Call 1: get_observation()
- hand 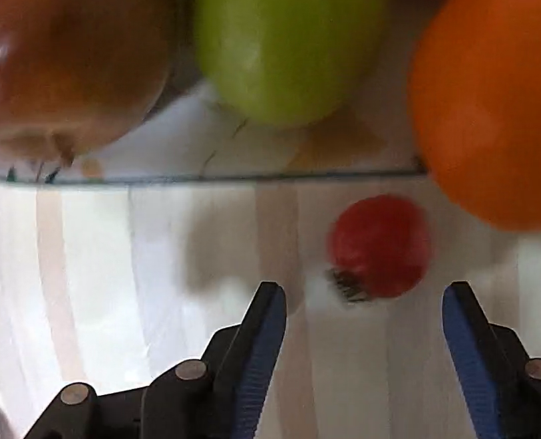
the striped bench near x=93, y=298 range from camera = 14 cm
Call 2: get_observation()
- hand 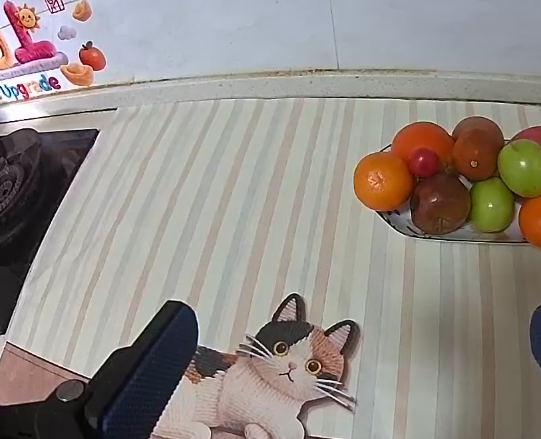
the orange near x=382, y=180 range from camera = 40 cm
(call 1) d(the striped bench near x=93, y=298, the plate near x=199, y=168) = 6 cm
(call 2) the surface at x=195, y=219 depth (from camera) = 54 cm
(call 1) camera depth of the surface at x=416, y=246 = 12 cm
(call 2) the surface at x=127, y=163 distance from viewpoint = 63 cm
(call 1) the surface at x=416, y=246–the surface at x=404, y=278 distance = 1 cm
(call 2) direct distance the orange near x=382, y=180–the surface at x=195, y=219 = 25 cm
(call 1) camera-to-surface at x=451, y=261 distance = 13 cm
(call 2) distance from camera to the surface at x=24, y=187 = 62 cm
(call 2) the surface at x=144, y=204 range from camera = 57 cm
